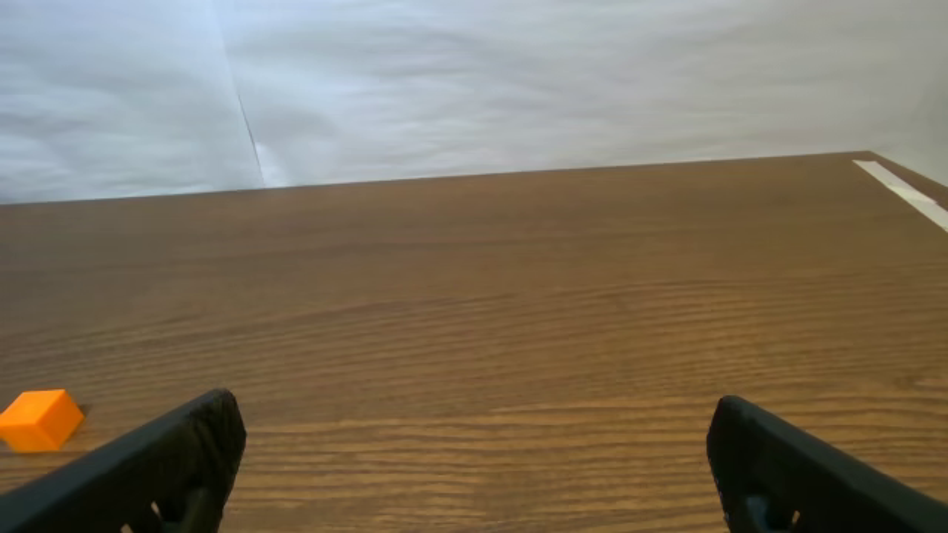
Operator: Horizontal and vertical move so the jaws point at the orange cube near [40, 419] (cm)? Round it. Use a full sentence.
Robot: The horizontal and vertical correction to target the orange cube near [40, 419] is 26cm left and 14cm down.
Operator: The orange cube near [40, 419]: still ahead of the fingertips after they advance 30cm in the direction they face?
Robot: no
